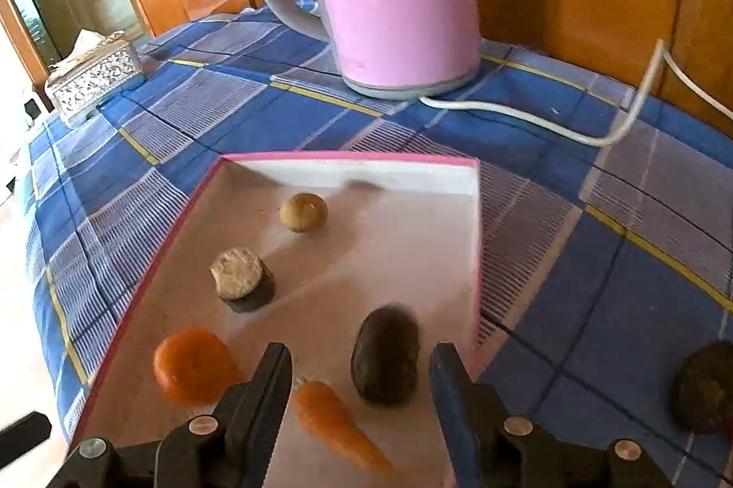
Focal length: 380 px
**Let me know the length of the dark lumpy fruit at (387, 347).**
It's 4.6 centimeters long.

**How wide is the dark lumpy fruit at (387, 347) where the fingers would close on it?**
I'd estimate 2.9 centimeters.

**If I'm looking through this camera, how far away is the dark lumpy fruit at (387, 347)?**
I'd estimate 16.3 centimeters.

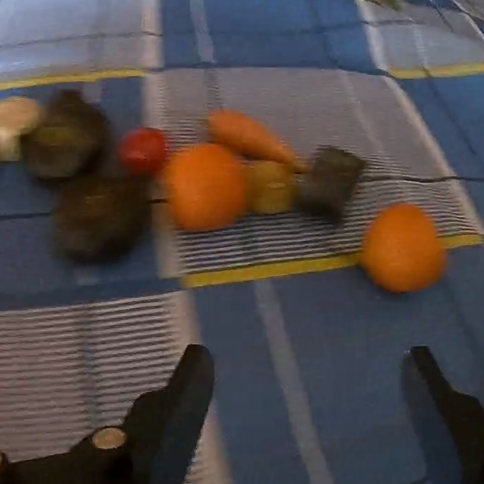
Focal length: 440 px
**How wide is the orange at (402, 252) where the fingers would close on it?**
I'd estimate 3.7 centimeters.

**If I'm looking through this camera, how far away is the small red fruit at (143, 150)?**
I'd estimate 20.0 centimeters.

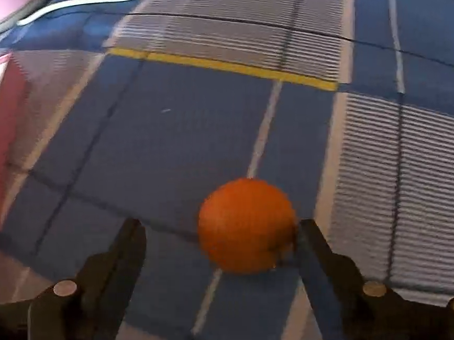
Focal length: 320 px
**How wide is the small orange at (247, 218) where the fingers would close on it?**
I'd estimate 3.6 centimeters.

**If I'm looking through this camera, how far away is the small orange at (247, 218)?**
I'd estimate 11.6 centimeters.

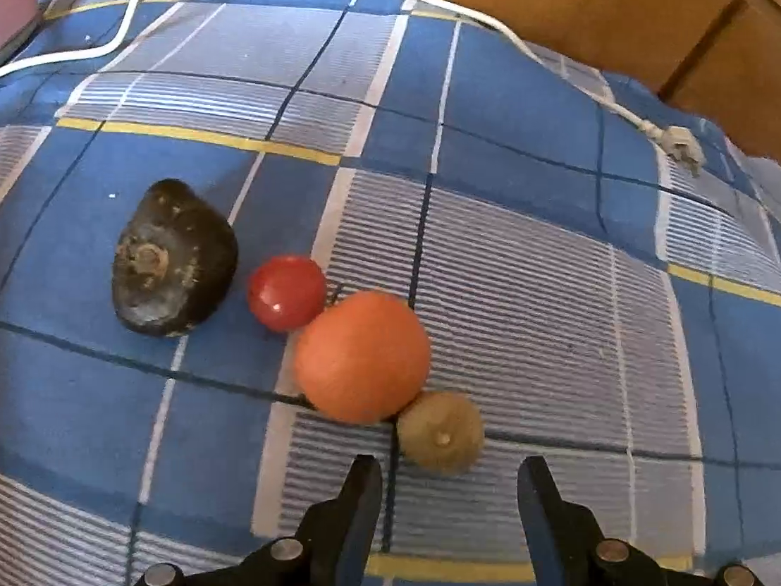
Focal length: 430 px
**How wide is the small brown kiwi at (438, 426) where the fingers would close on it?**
I'd estimate 2.5 centimeters.

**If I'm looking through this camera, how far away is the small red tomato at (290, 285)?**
I'd estimate 12.4 centimeters.

